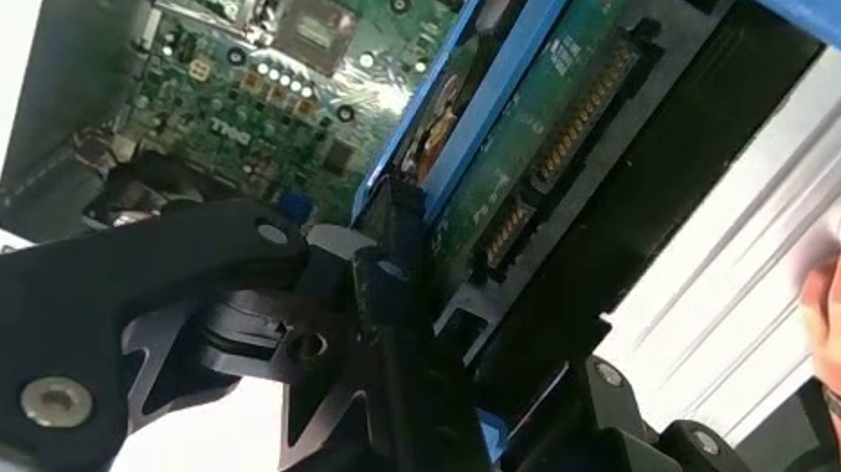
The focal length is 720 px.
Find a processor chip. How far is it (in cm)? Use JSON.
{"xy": [317, 27], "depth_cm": 42.4}
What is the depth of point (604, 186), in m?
0.112
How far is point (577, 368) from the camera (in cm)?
12.3
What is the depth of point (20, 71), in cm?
30.6
